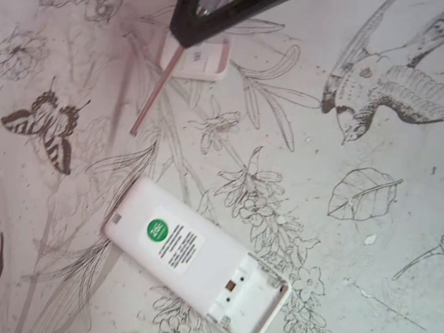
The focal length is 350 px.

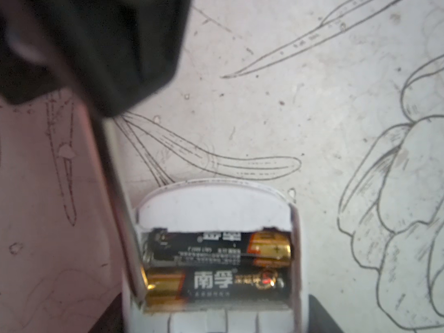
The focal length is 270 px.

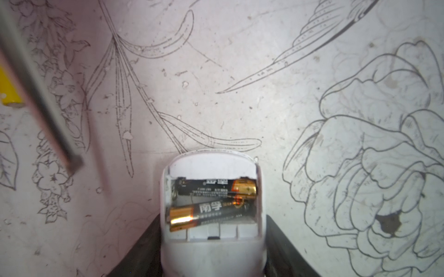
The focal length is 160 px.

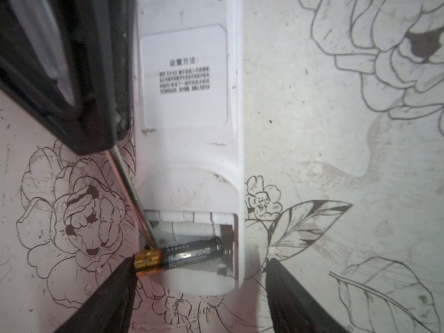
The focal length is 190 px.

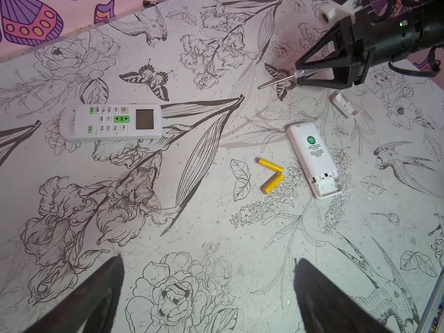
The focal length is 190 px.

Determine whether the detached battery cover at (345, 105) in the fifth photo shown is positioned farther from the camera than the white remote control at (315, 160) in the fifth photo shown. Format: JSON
{"answer": true}
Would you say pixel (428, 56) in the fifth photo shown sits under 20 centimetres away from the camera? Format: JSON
{"answer": false}
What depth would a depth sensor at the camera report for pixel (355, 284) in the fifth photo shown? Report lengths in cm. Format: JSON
{"answer_cm": 29.9}
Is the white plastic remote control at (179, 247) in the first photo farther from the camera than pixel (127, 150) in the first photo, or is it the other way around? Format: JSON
{"answer": "pixel (127, 150) in the first photo"}
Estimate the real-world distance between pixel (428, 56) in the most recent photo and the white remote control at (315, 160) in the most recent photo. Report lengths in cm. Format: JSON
{"answer_cm": 51.2}
